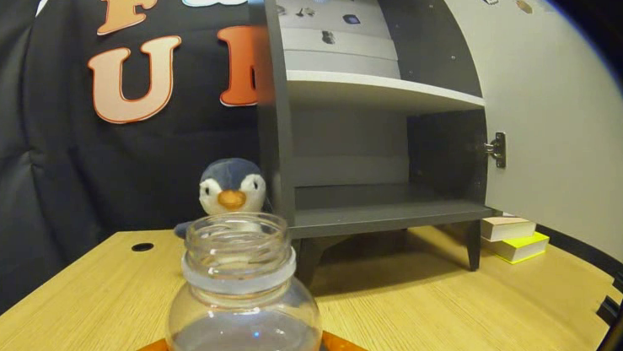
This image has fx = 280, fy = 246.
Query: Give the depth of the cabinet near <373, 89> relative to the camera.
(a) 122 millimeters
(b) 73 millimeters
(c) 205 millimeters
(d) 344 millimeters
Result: (d) 344 millimeters
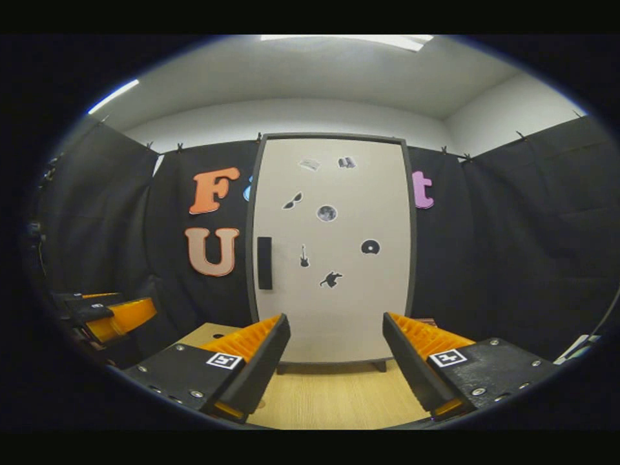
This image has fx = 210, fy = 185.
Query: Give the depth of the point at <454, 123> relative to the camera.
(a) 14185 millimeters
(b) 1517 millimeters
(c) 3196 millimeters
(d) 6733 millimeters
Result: (b) 1517 millimeters
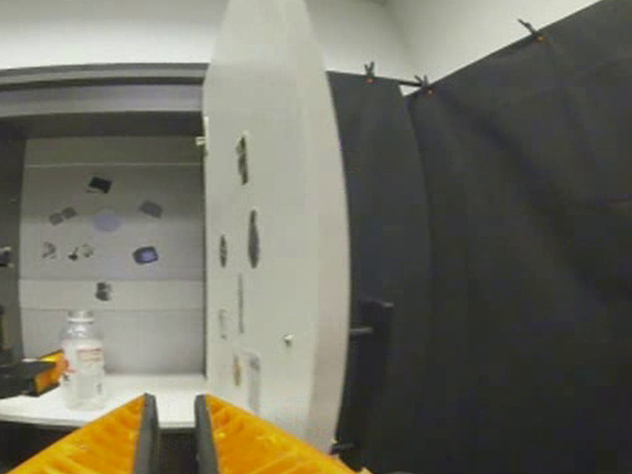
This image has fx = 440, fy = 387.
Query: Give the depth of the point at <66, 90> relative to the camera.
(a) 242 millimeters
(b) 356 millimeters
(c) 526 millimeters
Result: (c) 526 millimeters
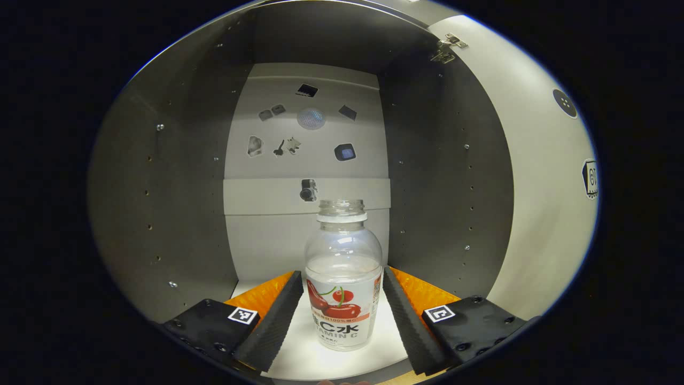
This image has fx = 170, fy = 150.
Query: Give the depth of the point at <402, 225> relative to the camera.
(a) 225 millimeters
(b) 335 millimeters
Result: (b) 335 millimeters
